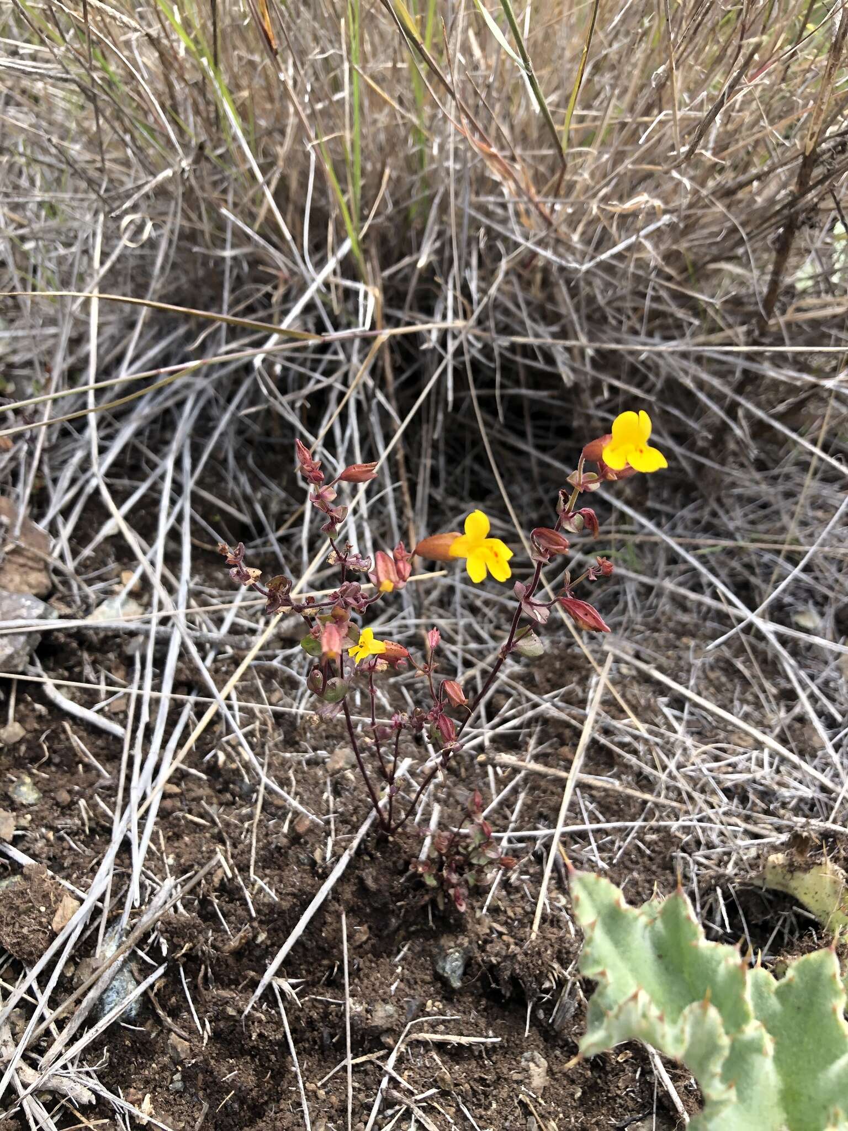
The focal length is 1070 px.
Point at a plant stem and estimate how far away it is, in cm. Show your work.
Pixel: (362, 765)
Opposite edges: (342, 700), (386, 831)
Apparent size = √((386 - 342)² + (831 - 700)²) = 138 px
Real size ≈ 2.7 cm
Depth = focal length · real size / apparent size = 1070 · 2.7 / 138 = 20.9 cm
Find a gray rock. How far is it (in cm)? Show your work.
Pixel: (118, 981)
Opposite edges: (115, 923), (125, 1020)
Apparent size = √((125 - 115)² + (1020 - 923)²) = 98 px
Real size ≈ 1.8 cm
Depth = focal length · real size / apparent size = 1070 · 1.8 / 98 = 19.7 cm
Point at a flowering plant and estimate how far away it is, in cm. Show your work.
Pixel: (385, 656)
Opposite edges: (354, 755), (625, 412)
Apparent size = √((625 - 354)² + (755 - 412)²) = 437 px
Real size ≈ 7.7 cm
Depth = focal length · real size / apparent size = 1070 · 7.7 / 437 = 18.9 cm
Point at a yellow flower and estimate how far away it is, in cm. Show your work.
Pixel: (482, 550)
Opposite edges: (465, 521), (500, 580)
Apparent size = √((500 - 465)² + (580 - 521)²) = 69 px
Real size ≈ 1.2 cm
Depth = focal length · real size / apparent size = 1070 · 1.2 / 69 = 18.6 cm
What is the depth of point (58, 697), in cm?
24.1
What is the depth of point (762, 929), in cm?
21.7
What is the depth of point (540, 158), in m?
0.282
